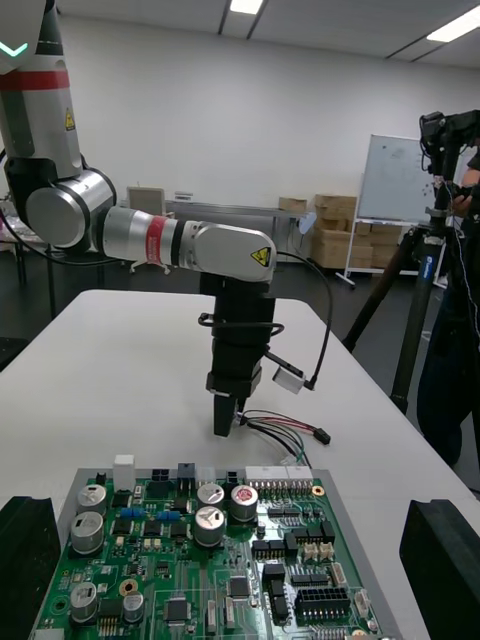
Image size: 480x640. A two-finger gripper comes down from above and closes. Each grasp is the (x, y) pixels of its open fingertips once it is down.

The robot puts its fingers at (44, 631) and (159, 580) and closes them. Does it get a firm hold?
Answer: Yes

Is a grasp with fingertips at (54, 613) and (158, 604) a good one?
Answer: Yes

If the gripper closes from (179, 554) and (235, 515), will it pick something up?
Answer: No

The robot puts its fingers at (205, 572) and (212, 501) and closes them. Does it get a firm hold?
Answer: No

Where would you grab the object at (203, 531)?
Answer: [[176, 531], [241, 536]]

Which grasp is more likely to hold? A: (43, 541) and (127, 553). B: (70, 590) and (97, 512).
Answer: A

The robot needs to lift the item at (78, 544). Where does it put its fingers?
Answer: [[36, 556], [135, 526]]

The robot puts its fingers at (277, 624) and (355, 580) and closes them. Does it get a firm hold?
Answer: Yes

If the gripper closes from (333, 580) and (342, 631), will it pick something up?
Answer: Yes

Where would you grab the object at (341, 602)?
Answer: [[313, 575], [329, 635]]

